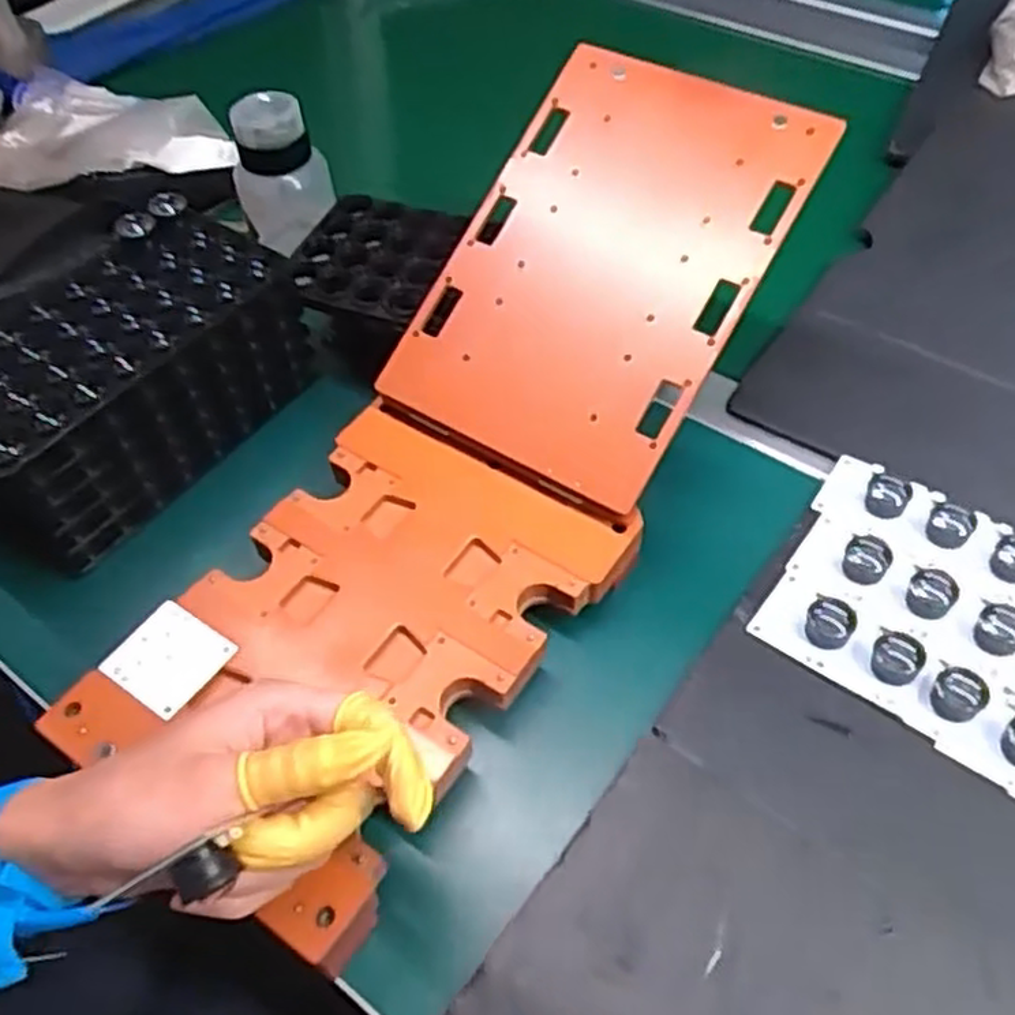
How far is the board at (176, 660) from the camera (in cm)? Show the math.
Opposite edges: (129, 695), (203, 622)
True span ≈ 4.9 cm
Apparent span = √((203 - 129)² + (695 - 622)²) = 104 px
Focal length ≈ 890 px
Distance from the camera = focal length × true span / apparent span = 890 × 4.9 / 104 = 41.9 cm
